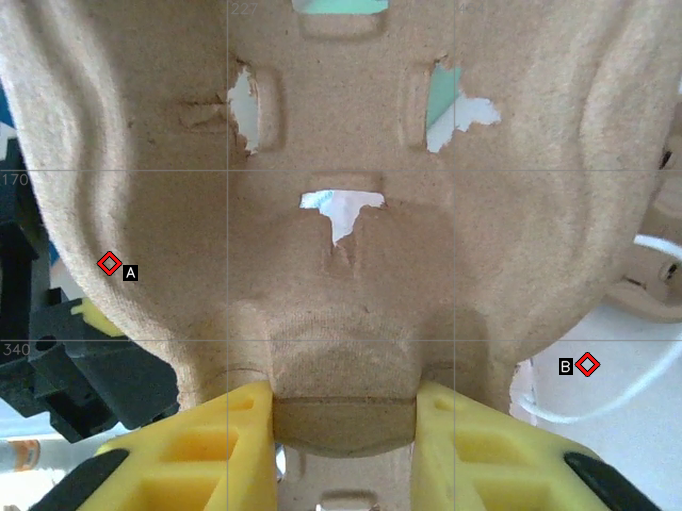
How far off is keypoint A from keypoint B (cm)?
46.4 cm
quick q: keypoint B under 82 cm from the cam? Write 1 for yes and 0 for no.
1
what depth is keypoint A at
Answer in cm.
7.6 cm
